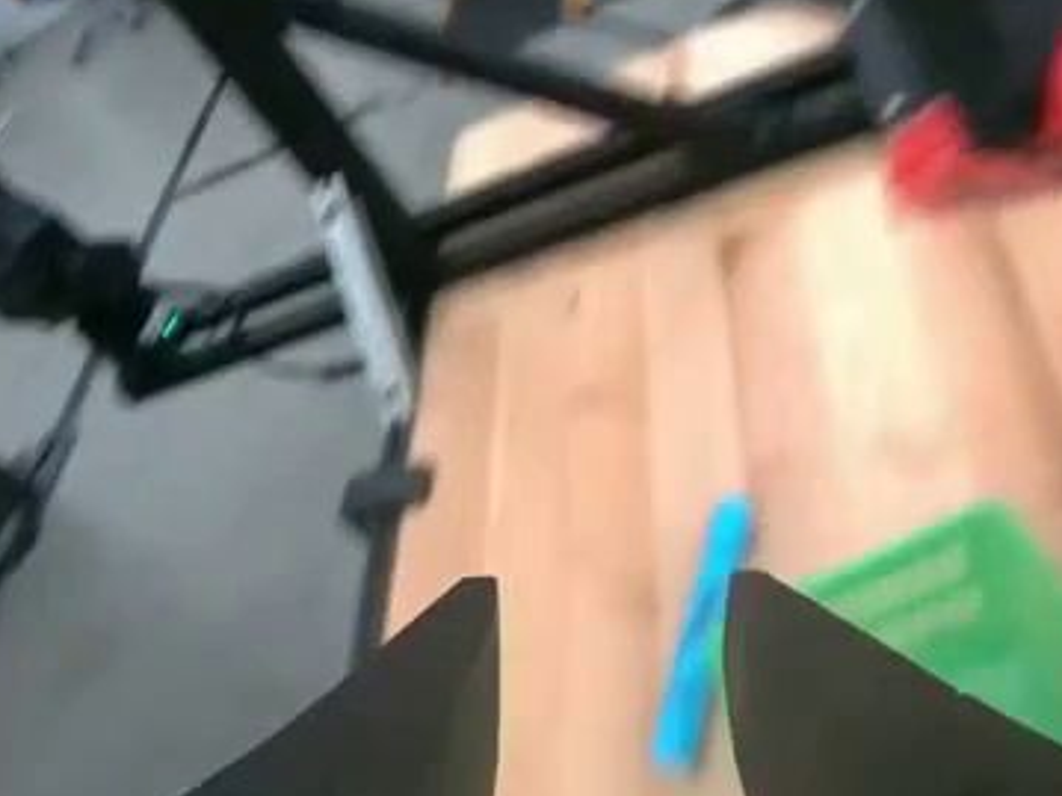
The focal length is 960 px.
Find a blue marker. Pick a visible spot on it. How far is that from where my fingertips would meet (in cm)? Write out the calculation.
Where the fingertips would meet: pixel (615, 614), depth ≈ 10.9 cm
Blue marker: pixel (726, 537), depth ≈ 42.5 cm
Ahead = object depth − fingertip depth = 42.5 − 10.9 = 31.6 cm
Right of the fingertips ≈ 8.0 cm
Down from the fingertips ≈ 2.0 cm
Total distance = √(ahead² + right² + down²) = √(31.6² + 8.0² + 2.0²) = 32.7 cm
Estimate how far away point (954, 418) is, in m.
0.420
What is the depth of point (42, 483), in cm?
253.9
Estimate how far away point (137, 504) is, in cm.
227.2
